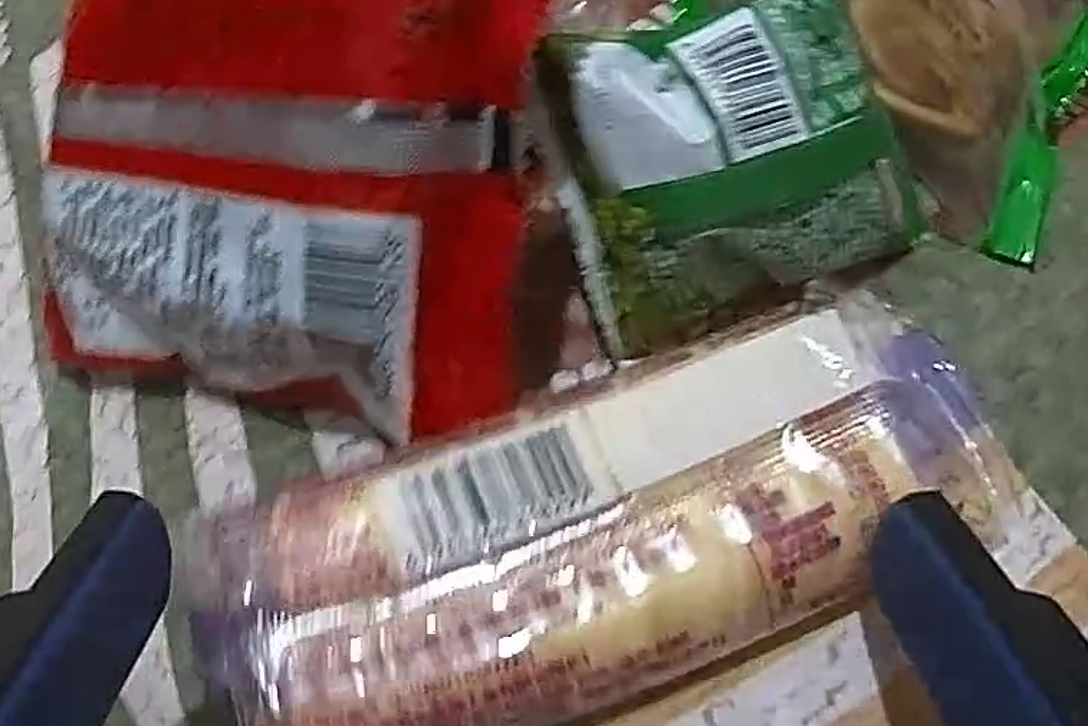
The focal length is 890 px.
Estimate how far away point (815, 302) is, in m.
0.14
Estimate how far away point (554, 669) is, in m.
0.10
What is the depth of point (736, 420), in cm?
12.2
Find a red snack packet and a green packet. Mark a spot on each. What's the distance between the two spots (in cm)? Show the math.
Red snack packet: at (279, 176), depth ≈ 13.1 cm
Green packet: at (726, 170), depth ≈ 13.3 cm
Difference across the image ≈ 6.8 cm
Depth difference = 13.3 − 13.1 = 0.2 cm
Distance = √(difference across the image² + depth difference²) = √(6.8² + 0.2²) = 6.8 cm
